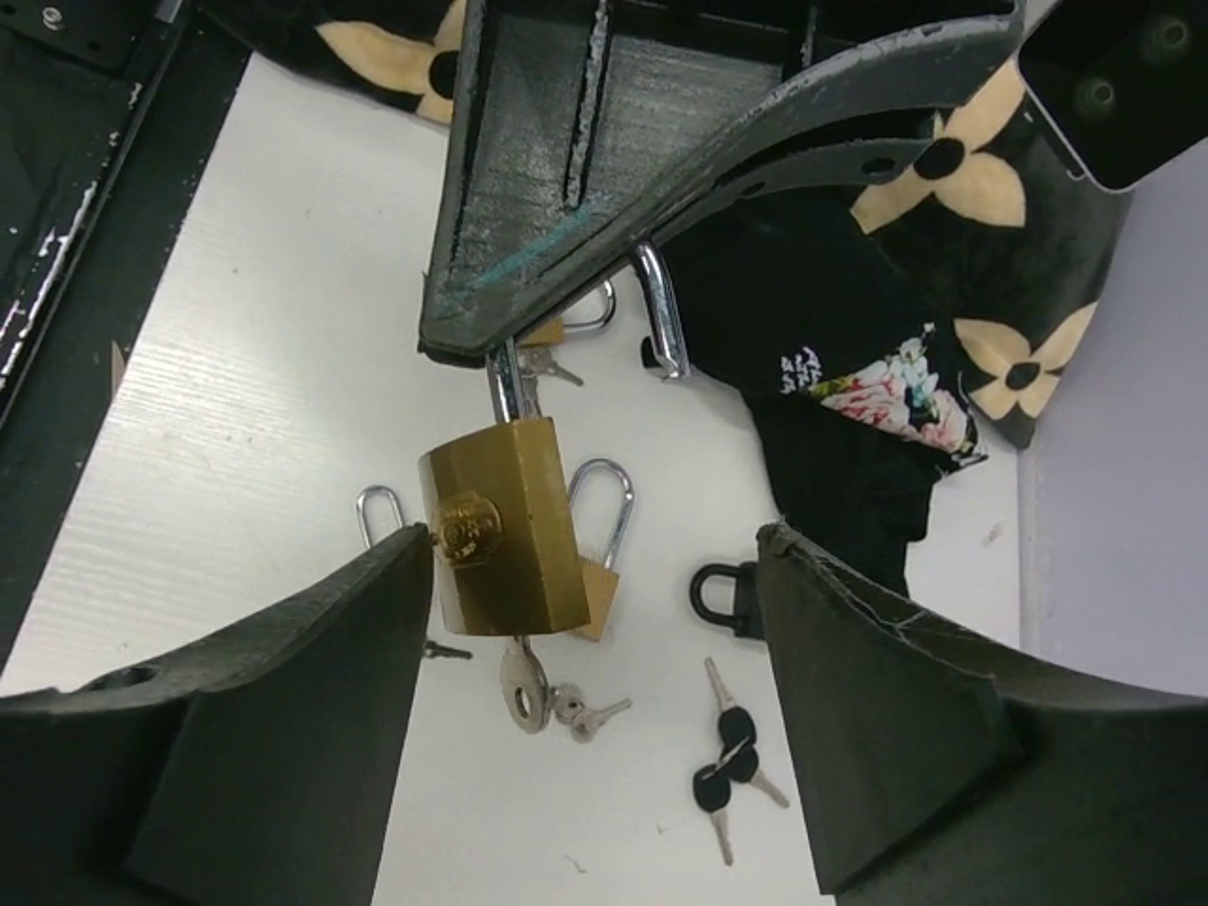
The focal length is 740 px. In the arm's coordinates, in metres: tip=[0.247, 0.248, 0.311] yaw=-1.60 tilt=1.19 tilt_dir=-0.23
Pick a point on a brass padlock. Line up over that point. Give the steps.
Brass padlock: pixel (497, 501)
Going straight down, the gripper lands at: (357, 608)
Error right in the picture ≈ -0.023 m, ignoring height (the point only appears right of the landing spot because of the viewpoint)
Error up in the picture ≈ 0.005 m
Picture right, in the arm's axes = (cos(yaw), sin(yaw)) = (cos(-1.60), sin(-1.60)) = (-0.029, -1.000)
Picture up, in the arm's axes = (-sin(yaw), cos(yaw)) = (1.000, -0.029)
Move = error right * picture right + error up * picture up = -0.023 * (-0.029, -1.000) + 0.005 * (1.000, -0.029) = (0.006, 0.023) m
Target = tip + move = (0.247, 0.248) + (0.006, 0.023) = (0.253, 0.271) m
Distance to move = sqrt(0.006^2 + 0.023^2) = 0.024 m
Lined up before the move (within 0.02 m)? 0.024 >= 0.02, so no
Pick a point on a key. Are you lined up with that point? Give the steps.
Key: pixel (589, 721)
Going straight down, the gripper lands at: (357, 608)
Error right in the picture ≈ 0.141 m
Error up in the picture ≈ -0.065 m
Picture right, in the arm's axes = (cos(yaw), sin(yaw)) = (cos(-1.60), sin(-1.60)) = (-0.029, -1.000)
Picture up, in the arm's axes = (-sin(yaw), cos(yaw)) = (1.000, -0.029)
Move = error right * picture right + error up * picture up = 0.141 * (-0.029, -1.000) + (-0.065) * (1.000, -0.029) = (-0.069, -0.139) m
Target = tip + move = (0.247, 0.248) + (-0.069, -0.139) = (0.178, 0.109) m
Distance to move = sqrt((-0.069)^2 + (-0.139)^2) = 0.155 m
Lined up (within 0.02 m)? 0.155 >= 0.02, so no
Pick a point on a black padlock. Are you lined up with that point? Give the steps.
Black padlock: pixel (744, 621)
Going straight down, the gripper lands at: (357, 608)
Error right in the picture ≈ 0.249 m
Error up in the picture ≈ -0.004 m
Picture right, in the arm's axes = (cos(yaw), sin(yaw)) = (cos(-1.60), sin(-1.60)) = (-0.029, -1.000)
Picture up, in the arm's axes = (-sin(yaw), cos(yaw)) = (1.000, -0.029)
Move = error right * picture right + error up * picture up = 0.249 * (-0.029, -1.000) + (-0.004) * (1.000, -0.029) = (-0.011, -0.249) m
Target = tip + move = (0.247, 0.248) + (-0.011, -0.249) = (0.236, -0.001) m
Distance to move = sqrt((-0.011)^2 + (-0.249)^2) = 0.249 m
Lined up (within 0.02 m)? 0.249 >= 0.02, so no
